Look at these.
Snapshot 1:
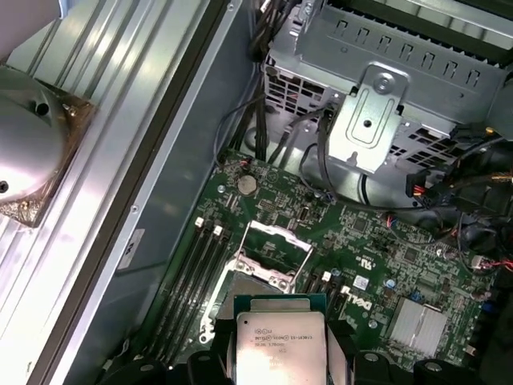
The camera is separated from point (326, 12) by 264mm.
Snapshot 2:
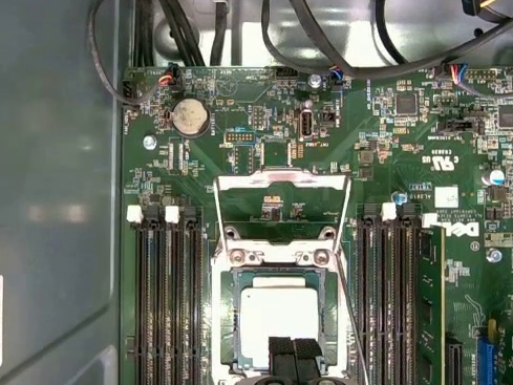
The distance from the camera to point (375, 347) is 233mm.
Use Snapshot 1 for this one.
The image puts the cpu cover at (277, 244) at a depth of 327mm.
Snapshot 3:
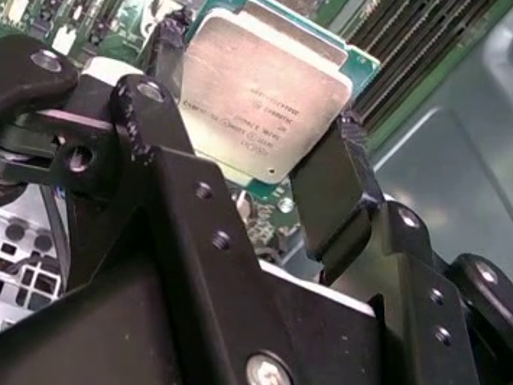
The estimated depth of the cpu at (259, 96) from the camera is 143mm.
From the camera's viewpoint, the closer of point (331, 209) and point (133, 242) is point (133, 242).
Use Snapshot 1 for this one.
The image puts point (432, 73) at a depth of 255mm.
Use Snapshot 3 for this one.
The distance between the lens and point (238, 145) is 152mm.
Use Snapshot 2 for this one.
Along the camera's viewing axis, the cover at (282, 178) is 235mm out.
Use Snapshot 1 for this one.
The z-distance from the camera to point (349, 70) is 259mm.
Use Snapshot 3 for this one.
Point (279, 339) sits 71mm from the camera.
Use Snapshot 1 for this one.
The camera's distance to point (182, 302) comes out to 323mm.
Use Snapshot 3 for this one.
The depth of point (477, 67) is 236mm.
